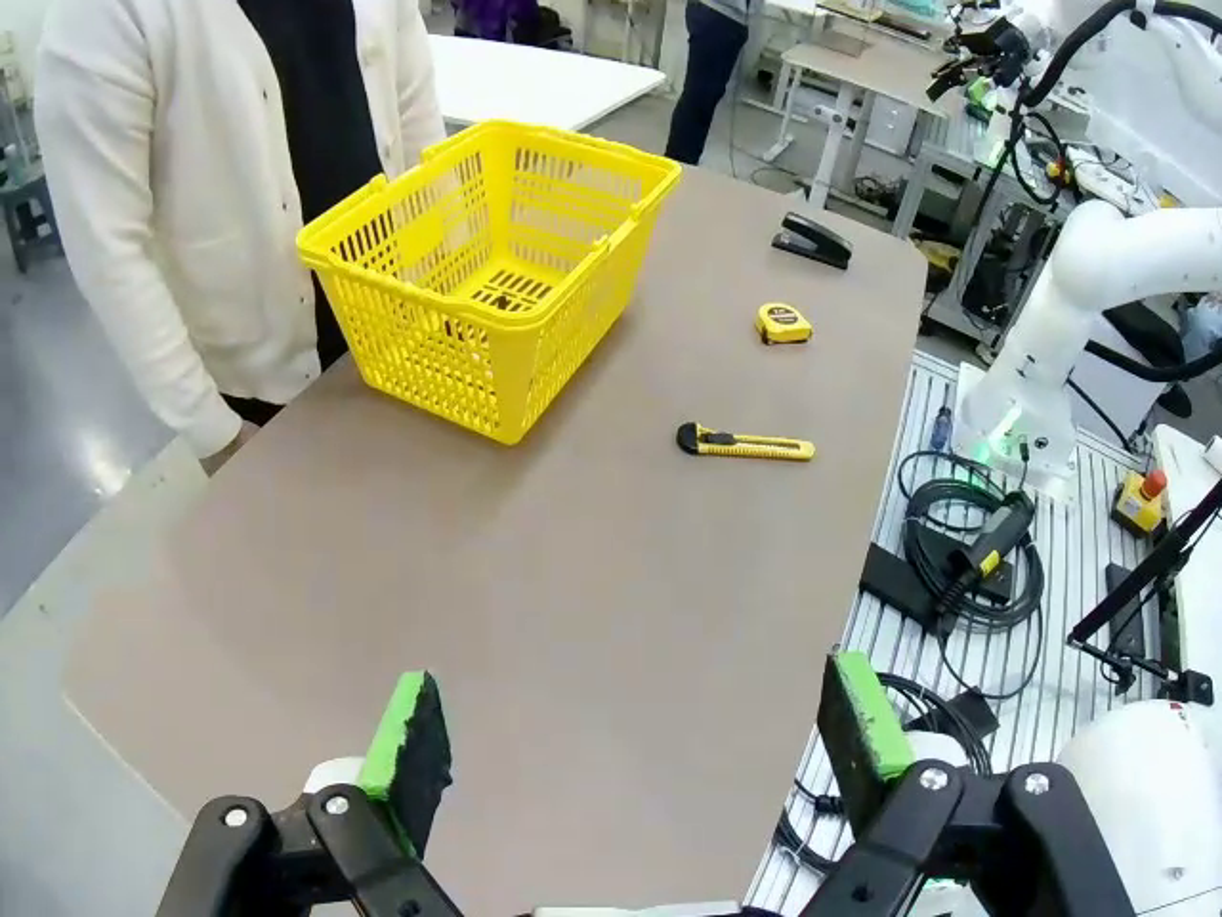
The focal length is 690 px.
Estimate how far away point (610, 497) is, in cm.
64.5
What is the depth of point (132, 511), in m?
1.58
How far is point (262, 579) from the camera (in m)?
0.55
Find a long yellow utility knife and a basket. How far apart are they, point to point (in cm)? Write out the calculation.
Long yellow utility knife: at (697, 440), depth ≈ 68.9 cm
Basket: at (478, 272), depth ≈ 83.5 cm
Gap across the image ≈ 33.3 cm
Depth gap = 83.5 − 68.9 = 14.6 cm
Total distance = √(gap across the image² + depth gap²) = √(33.3² + 14.6²) = 36.4 cm
